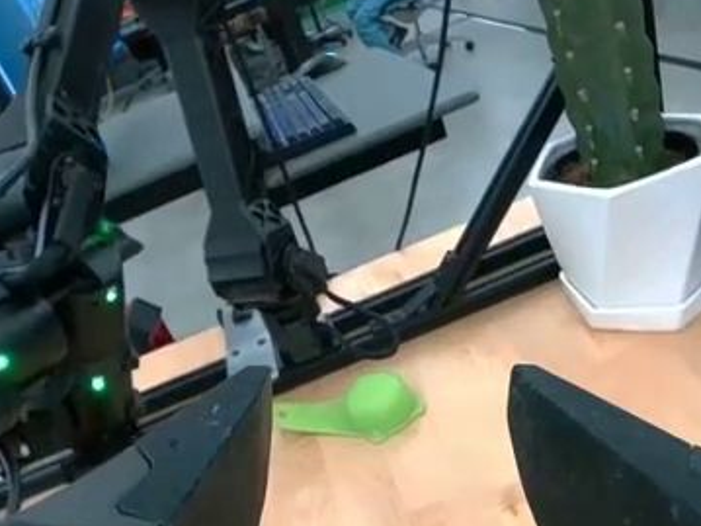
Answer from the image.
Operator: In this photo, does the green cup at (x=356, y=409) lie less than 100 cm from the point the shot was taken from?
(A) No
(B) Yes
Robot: (B) Yes
